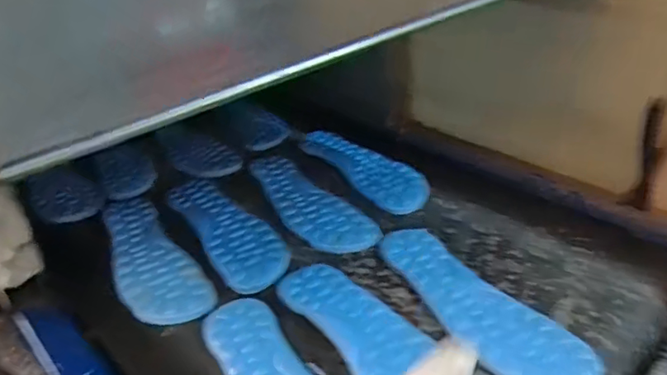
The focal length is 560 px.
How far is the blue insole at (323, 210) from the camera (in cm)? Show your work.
Opposite edges: (249, 165), (366, 249)
Physical size ≈ 19.3 cm
Apparent size = √((366 - 249)² + (249 - 165)²) = 144 px
Distance = focal length × physical size / apparent size = 560 × 19.3 / 144 = 75.1 cm
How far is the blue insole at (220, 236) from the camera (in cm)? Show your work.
Opposite edges: (193, 179), (271, 284)
Physical size ≈ 16.6 cm
Apparent size = √((271 - 193)² + (284 - 179)²) = 131 px
Distance = focal length × physical size / apparent size = 560 × 16.6 / 131 = 71.0 cm
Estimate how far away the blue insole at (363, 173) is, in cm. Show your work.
Opposite edges: (300, 138), (426, 202)
Physical size ≈ 20.4 cm
Apparent size = √((426 - 300)² + (202 - 138)²) = 141 px
Distance = focal length × physical size / apparent size = 560 × 20.4 / 141 = 81.0 cm
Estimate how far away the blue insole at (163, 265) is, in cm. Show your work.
Opposite edges: (107, 205), (194, 320)
Physical size ≈ 17.4 cm
Apparent size = √((194 - 107)² + (320 - 205)²) = 144 px
Distance = focal length × physical size / apparent size = 560 × 17.4 / 144 = 67.7 cm
